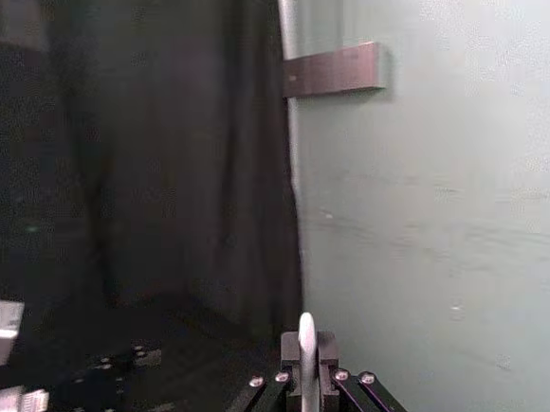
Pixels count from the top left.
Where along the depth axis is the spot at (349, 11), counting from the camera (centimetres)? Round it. 74 cm
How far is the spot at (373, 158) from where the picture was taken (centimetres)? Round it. 78 cm
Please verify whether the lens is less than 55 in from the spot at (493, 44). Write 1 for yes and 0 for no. 1
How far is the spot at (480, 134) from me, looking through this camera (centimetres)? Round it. 62 cm
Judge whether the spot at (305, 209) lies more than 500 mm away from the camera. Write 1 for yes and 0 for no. 1
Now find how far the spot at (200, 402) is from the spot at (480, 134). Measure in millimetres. 627 mm
